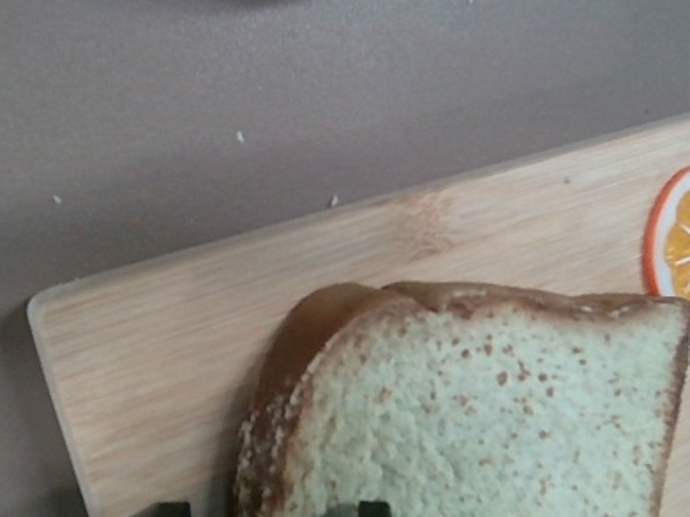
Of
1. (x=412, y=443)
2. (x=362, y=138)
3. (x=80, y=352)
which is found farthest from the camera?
(x=362, y=138)

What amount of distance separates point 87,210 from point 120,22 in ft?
0.143

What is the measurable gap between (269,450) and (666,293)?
152 mm

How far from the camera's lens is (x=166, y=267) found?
0.506 feet

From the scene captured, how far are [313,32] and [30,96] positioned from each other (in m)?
0.071

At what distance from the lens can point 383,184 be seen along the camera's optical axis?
0.193 m

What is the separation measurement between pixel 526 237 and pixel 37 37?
0.139 meters

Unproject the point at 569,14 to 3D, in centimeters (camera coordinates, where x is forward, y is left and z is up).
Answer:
(22.3, -7.1, 7.8)

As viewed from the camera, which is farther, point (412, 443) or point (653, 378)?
point (653, 378)

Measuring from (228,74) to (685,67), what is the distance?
0.577 ft

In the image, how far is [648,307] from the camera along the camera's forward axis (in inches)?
8.10

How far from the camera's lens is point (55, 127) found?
150 millimetres

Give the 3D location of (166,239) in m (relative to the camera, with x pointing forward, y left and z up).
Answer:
(0.163, 0.043, 0.005)

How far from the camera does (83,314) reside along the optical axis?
0.475 ft

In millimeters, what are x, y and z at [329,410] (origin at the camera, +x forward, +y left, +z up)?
(155, 4, -35)

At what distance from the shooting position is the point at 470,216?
19.3 cm

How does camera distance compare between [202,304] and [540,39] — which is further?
[540,39]

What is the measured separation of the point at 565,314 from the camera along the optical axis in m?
0.189

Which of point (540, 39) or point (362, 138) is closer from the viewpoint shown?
point (362, 138)

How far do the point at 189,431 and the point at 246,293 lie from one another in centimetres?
3.5

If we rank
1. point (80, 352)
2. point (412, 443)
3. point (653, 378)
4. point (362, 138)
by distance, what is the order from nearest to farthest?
1. point (80, 352)
2. point (412, 443)
3. point (362, 138)
4. point (653, 378)

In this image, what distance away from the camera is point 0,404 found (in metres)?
0.147

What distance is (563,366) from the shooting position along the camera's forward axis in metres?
0.190
